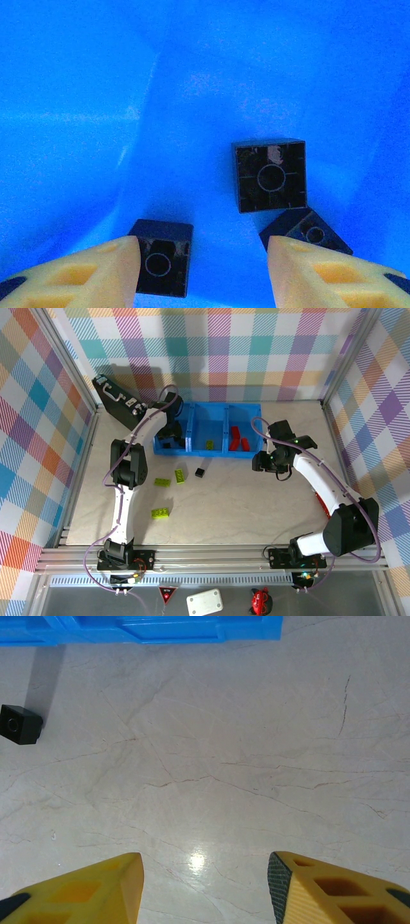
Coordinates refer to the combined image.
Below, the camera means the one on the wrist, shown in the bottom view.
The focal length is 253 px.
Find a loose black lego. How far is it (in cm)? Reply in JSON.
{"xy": [21, 724], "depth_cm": 24.9}
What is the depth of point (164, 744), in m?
0.24
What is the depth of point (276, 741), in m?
0.21
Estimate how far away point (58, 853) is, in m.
0.30
